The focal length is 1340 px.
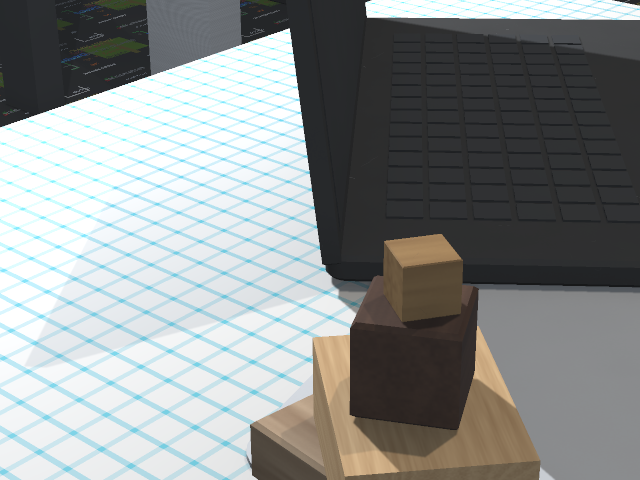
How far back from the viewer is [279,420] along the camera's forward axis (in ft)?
1.384

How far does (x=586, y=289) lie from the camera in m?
0.545

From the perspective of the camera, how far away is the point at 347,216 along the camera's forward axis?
58.2 cm

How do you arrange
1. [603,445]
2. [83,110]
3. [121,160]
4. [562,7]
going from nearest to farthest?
[603,445]
[121,160]
[83,110]
[562,7]

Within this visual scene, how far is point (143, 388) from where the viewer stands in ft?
1.590

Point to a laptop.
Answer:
[473,141]

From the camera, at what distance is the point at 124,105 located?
29.48 inches

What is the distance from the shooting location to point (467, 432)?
365 millimetres

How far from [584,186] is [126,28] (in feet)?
8.984

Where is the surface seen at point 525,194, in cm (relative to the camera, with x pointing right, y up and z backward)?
(9.2, 2.0, -59.9)

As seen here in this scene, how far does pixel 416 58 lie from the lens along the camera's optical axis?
0.771 metres

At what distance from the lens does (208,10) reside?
8.128 feet

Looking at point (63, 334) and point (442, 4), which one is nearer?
point (63, 334)

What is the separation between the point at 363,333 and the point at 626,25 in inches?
20.75

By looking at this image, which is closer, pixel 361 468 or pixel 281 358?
pixel 361 468

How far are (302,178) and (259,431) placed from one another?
25.2cm

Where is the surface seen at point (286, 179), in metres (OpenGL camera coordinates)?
(-0.016, 0.030, -0.654)

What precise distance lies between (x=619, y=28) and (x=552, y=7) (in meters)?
0.099
